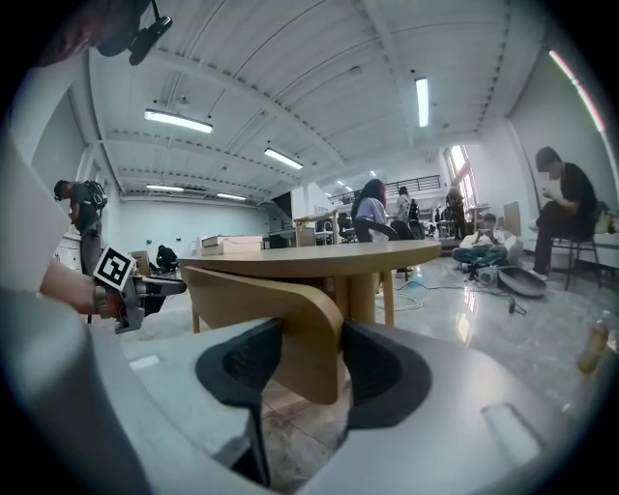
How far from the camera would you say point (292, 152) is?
approx. 349.4 cm

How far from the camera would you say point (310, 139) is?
approx. 284.8 cm

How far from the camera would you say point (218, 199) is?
approx. 499.2 cm

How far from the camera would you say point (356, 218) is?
approx. 143.9 cm

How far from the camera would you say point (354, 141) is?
approx. 314.6 cm

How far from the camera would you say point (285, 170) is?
approx. 451.9 cm

